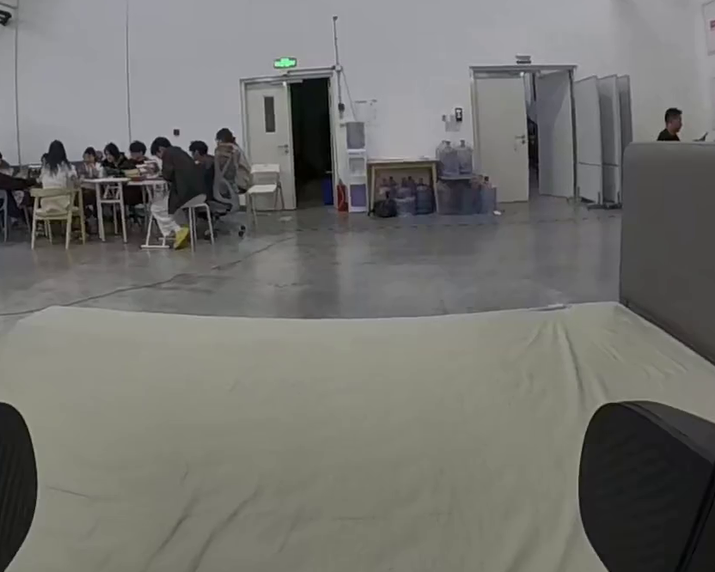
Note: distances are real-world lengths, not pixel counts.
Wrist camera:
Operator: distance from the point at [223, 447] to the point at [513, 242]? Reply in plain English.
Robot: Estimated: 4.46 m.
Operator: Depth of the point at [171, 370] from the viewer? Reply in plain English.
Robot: Looks like 1.18 m.
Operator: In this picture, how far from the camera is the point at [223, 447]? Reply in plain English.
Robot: About 0.88 m.
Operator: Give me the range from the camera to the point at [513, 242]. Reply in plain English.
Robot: The depth is 4.88 m.
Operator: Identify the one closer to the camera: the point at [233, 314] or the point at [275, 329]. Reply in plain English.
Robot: The point at [275, 329] is in front.
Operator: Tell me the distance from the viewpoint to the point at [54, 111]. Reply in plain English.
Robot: I'd say 6.82 m.
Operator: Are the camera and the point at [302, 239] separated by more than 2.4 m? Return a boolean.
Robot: True
